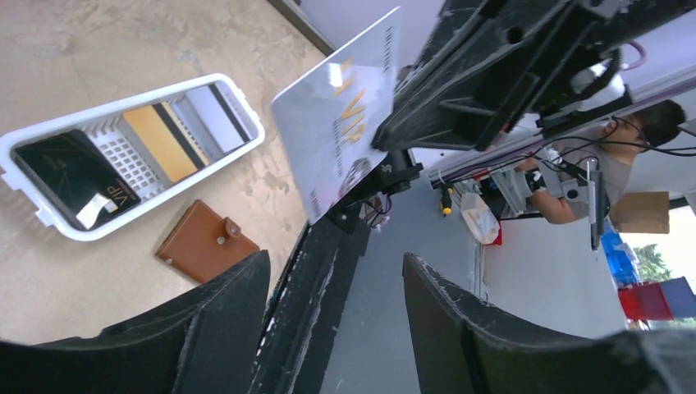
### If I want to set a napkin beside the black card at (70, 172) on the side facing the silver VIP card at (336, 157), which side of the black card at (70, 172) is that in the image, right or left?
Right.

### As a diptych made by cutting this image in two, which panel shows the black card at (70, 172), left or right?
Left.

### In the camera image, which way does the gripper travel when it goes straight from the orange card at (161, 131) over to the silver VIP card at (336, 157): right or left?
Right.

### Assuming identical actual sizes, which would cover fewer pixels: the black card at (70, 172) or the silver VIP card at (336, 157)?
The black card.

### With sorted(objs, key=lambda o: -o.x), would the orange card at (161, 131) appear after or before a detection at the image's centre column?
After.

